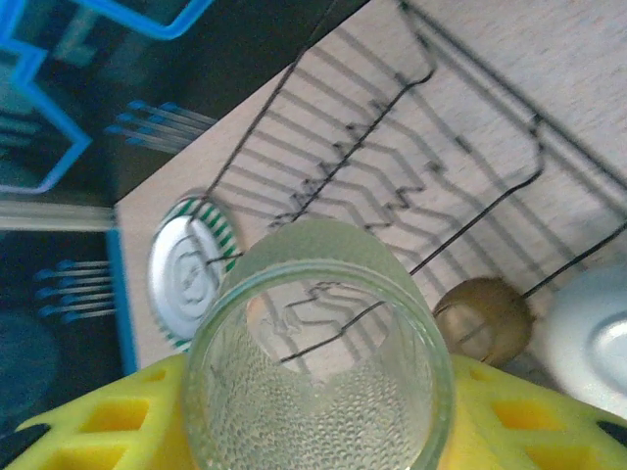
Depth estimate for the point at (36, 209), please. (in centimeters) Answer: 76.1 cm
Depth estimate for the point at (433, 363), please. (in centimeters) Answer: 7.1 cm
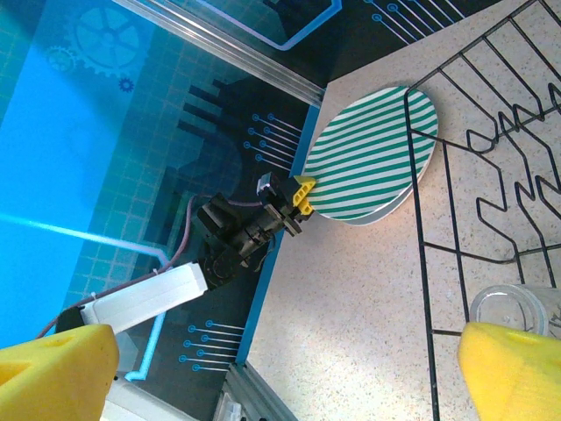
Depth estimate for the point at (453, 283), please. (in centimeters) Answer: 42.0 cm
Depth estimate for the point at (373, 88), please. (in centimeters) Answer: 68.6 cm
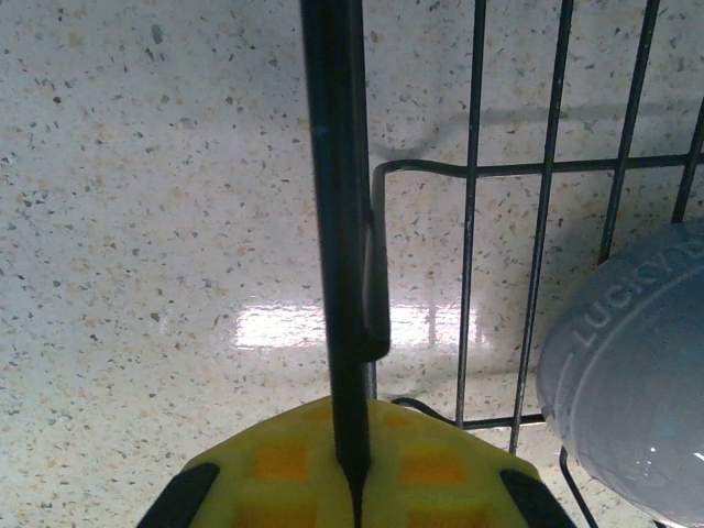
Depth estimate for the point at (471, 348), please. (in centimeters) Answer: 19.3 cm
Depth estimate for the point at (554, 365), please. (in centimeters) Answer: 15.1 cm
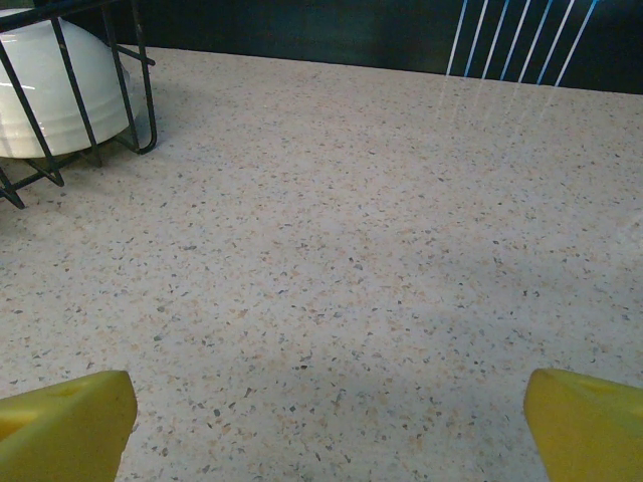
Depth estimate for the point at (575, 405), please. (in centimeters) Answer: 7.6 cm
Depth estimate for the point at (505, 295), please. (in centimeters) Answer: 21.9 cm
